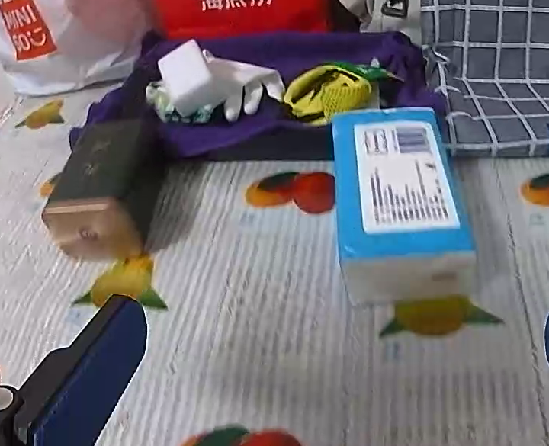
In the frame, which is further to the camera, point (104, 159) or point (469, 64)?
point (469, 64)

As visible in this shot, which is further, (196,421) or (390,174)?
(390,174)

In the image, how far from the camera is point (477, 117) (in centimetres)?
41.8

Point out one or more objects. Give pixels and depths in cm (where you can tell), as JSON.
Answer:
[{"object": "yellow mesh pouch", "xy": [326, 94]}, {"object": "dark green box", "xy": [105, 181], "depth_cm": 37.4}, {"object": "white glove", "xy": [254, 90], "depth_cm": 51.5}, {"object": "white sponge block", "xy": [185, 75], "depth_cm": 47.3}, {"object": "purple cloth", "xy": [338, 52]}, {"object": "blue tissue pack", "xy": [399, 197], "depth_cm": 32.1}]

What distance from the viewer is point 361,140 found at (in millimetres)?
365

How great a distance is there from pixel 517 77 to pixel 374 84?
0.620ft

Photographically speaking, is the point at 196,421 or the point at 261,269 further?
the point at 261,269

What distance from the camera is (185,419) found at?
0.972 ft

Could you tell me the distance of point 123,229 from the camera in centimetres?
37.2

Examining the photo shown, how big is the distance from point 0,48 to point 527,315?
0.72 meters

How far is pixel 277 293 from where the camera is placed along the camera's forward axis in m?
0.35

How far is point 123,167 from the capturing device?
384 millimetres

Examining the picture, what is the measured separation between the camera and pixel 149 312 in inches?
14.08

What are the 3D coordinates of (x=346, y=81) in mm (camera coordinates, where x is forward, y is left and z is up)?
(433, -68, 136)

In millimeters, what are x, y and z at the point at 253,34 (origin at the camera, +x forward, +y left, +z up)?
(571, 32, 239)

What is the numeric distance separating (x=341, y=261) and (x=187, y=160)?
232 mm

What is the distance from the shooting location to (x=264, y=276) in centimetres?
36.6

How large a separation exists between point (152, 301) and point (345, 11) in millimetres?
453
